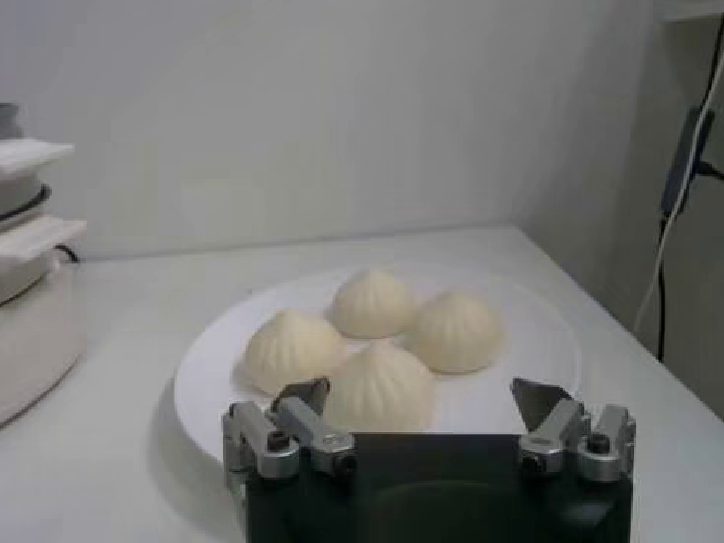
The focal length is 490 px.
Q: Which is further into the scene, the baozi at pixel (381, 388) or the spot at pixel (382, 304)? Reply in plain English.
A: Between the baozi at pixel (381, 388) and the spot at pixel (382, 304), the greater distance from the camera belongs to the spot at pixel (382, 304).
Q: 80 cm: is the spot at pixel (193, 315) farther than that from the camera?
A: No.
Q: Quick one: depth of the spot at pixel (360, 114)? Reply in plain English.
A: The range from the camera to the spot at pixel (360, 114) is 63.1 cm.
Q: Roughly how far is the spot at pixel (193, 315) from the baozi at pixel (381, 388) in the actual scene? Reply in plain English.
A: Measured point to point, the spot at pixel (193, 315) and the baozi at pixel (381, 388) are 27.9 cm apart.
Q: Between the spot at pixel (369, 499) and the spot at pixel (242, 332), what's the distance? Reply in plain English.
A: As the crow flies, the spot at pixel (369, 499) to the spot at pixel (242, 332) is 31.7 cm.
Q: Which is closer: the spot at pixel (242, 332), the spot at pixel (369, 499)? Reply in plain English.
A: Of the two, the spot at pixel (242, 332) and the spot at pixel (369, 499), the one nearest the camera is the spot at pixel (369, 499).
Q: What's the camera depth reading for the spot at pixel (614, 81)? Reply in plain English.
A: In camera coordinates, the spot at pixel (614, 81) has a depth of 64.0 cm.
